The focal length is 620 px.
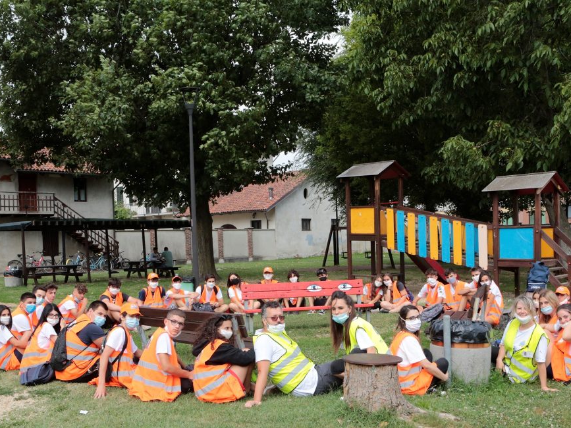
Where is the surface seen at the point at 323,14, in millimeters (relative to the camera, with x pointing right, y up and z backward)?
(1163, 6182, -19199)

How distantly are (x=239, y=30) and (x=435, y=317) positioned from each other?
11.0 metres

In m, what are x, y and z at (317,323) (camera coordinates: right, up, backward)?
(0.59, -1.99, -11.26)

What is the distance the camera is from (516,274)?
15.5 m

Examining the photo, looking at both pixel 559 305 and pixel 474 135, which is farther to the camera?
pixel 474 135

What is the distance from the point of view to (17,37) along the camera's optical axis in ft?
58.9

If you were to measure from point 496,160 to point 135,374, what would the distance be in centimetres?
1305

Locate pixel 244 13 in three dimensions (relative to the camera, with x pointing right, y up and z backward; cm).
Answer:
(-113, 550, -1706)

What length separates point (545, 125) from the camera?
1751cm

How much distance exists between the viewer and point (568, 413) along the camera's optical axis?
5693 mm

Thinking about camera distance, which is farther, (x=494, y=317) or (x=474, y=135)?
(x=474, y=135)

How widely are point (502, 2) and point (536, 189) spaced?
5200 mm

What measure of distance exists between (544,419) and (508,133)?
12175 millimetres

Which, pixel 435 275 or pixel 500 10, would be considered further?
pixel 500 10

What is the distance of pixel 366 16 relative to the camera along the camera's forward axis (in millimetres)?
18469

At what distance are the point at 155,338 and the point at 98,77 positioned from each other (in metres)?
12.4

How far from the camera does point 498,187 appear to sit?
15036mm

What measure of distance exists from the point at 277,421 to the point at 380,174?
41.7 feet

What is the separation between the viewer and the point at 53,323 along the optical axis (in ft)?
25.7

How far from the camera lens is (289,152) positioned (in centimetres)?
1920

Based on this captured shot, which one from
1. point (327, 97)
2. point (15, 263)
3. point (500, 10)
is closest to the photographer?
point (500, 10)

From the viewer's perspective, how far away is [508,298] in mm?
14814

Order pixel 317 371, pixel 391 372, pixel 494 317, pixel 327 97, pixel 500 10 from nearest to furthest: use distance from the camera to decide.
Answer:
pixel 391 372
pixel 317 371
pixel 494 317
pixel 500 10
pixel 327 97
